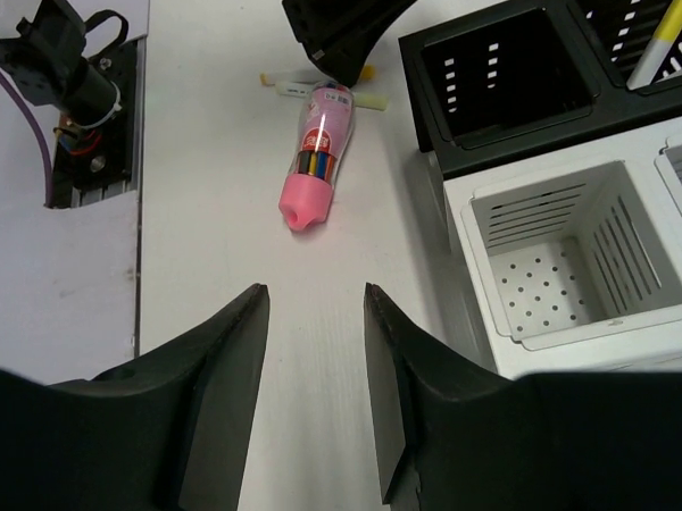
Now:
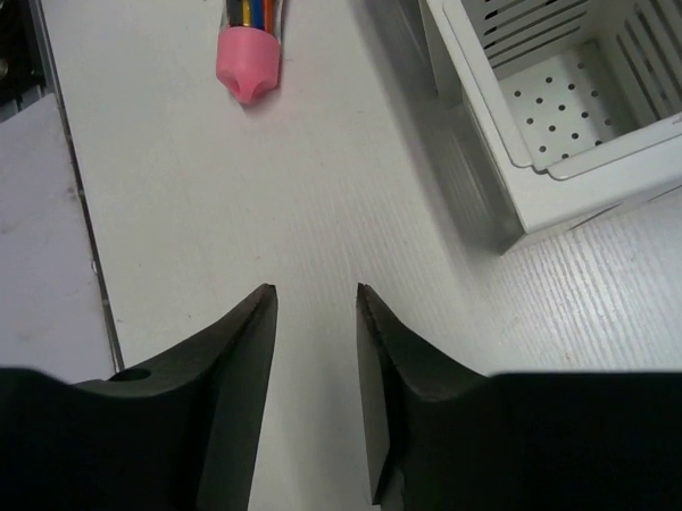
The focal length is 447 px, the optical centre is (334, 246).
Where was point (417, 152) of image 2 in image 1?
[428, 296]
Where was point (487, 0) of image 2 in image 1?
[493, 209]
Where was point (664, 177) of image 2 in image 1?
[601, 360]
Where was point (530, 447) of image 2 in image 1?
on the gripper
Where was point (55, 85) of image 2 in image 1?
[138, 184]
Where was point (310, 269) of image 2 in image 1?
[324, 379]
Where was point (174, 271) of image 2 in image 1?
hidden
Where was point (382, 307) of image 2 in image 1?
on the gripper
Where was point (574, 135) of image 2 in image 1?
[554, 307]
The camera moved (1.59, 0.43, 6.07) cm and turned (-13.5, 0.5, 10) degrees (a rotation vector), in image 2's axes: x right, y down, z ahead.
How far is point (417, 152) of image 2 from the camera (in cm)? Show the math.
Same point in image 1: (428, 296)
Lens distortion: small
Corrected for the turn = (428, 296) rotated by (13.5, -0.5, -10) degrees = (423, 174)
Parallax in y = 174 - 152 = 22 px
Pixels from centre = 174 - 246 = -72 px
Depth = (focal length × move down - pixels from centre × move ahead) / parallax = (447 × 0.43 - (-72) × 6.07) / 22 = (192.21 - (-437.04)) / 22 = 629.25 / 22 = 28.6 cm
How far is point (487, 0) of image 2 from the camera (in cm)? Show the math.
Same point in image 1: (493, 209)
Lens distortion: small
Corrected for the turn = (493, 209) rotated by (13.5, -0.5, -10) degrees = (479, 71)
Parallax in y = 71 - 0 = 71 px
Pixels from centre = 71 - 246 = -175 px
Depth = (focal length × move down - pixels from centre × move ahead) / parallax = (447 × 0.43 - (-175) × 6.07) / 71 = (192.21 - (-1062.25)) / 71 = 1254.46 / 71 = 17.7 cm
